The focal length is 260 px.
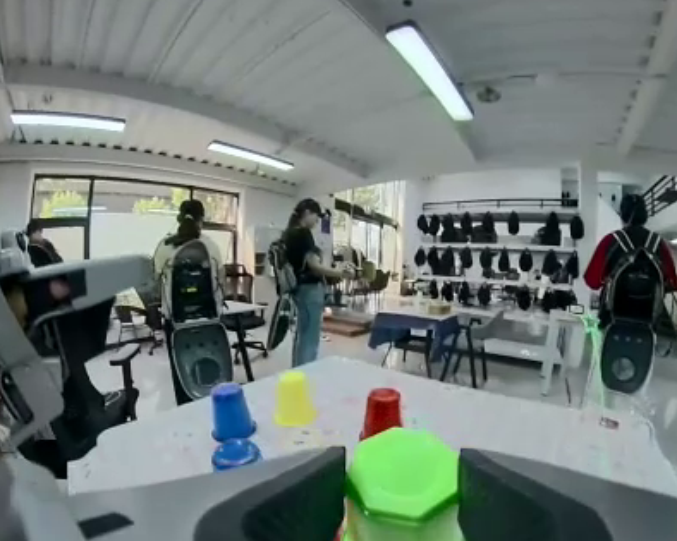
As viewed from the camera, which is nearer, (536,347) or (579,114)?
(579,114)

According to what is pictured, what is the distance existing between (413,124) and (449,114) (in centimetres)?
75.1

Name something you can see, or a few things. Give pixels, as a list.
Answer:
- inverted green cup (404,519)

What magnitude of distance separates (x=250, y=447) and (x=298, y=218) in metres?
2.012

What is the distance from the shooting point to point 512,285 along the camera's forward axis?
2.515m

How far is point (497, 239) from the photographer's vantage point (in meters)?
2.690

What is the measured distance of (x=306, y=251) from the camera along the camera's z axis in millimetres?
2068

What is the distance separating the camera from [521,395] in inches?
69.24

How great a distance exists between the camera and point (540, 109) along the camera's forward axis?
2057 millimetres

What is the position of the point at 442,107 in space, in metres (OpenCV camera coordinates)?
(0.986, -1.756, 2.439)

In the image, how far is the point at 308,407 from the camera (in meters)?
0.402

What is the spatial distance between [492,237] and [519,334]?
1437 millimetres

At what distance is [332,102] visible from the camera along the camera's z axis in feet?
8.960

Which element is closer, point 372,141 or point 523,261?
point 523,261

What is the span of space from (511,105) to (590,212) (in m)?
1.537

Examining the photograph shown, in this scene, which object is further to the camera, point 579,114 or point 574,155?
point 574,155

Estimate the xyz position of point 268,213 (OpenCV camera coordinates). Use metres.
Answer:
(-1.415, -1.156, 5.422)

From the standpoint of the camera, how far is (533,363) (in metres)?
2.473
